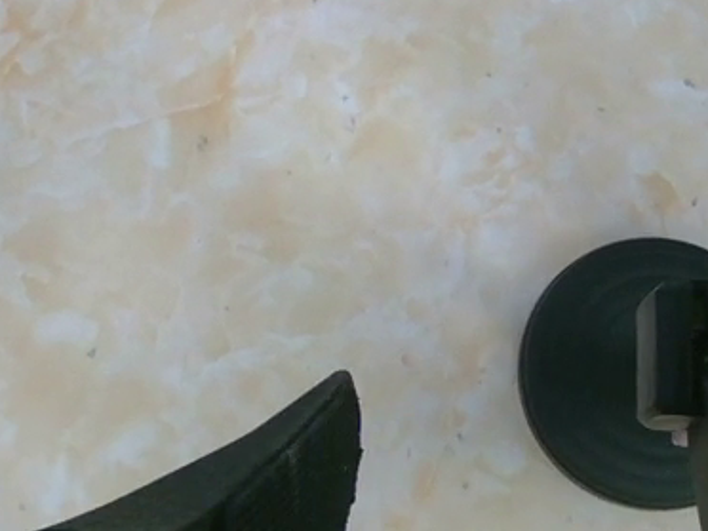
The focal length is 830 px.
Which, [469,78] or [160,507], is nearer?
[160,507]

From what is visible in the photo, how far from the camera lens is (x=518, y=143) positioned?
1.201 feet

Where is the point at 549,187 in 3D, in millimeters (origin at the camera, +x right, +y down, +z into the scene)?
(87, -35, 358)

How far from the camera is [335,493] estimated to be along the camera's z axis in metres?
0.129

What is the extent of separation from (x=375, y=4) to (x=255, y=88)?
0.069 metres

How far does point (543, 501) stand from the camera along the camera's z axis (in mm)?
320

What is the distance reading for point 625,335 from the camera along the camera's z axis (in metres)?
0.321

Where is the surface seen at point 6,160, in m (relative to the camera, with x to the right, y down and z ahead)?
(-0.148, -0.045, 0.400)

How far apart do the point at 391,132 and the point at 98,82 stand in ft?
0.443

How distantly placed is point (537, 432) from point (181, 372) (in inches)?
5.82

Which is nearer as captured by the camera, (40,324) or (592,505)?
(592,505)

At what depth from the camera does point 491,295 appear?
0.348 m

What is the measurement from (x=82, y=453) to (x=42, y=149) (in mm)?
136

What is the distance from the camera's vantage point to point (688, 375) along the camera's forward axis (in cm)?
12.9

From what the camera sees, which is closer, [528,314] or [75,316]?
[528,314]

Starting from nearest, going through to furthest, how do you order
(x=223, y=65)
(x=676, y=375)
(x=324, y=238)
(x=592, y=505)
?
(x=676, y=375), (x=592, y=505), (x=324, y=238), (x=223, y=65)

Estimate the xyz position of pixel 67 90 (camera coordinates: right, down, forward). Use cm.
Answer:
(-12.5, -7.9, 40.6)

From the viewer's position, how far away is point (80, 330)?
0.371 metres

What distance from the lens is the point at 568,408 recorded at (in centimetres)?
31.4

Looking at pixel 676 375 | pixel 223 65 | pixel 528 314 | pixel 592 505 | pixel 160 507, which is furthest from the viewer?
pixel 223 65

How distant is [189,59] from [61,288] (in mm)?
116

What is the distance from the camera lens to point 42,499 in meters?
0.352

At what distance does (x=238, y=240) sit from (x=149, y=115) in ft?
0.244
